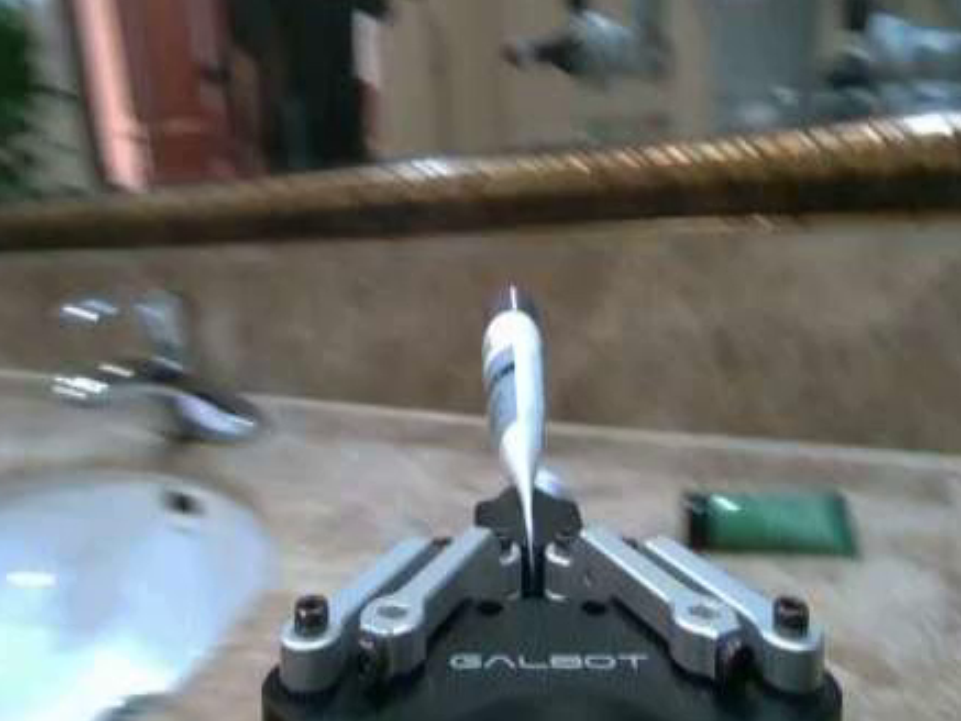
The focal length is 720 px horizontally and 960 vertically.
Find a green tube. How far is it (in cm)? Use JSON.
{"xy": [786, 524], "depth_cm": 43.3}
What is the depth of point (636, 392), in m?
0.581
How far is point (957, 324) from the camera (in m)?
0.474
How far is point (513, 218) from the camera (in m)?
0.597
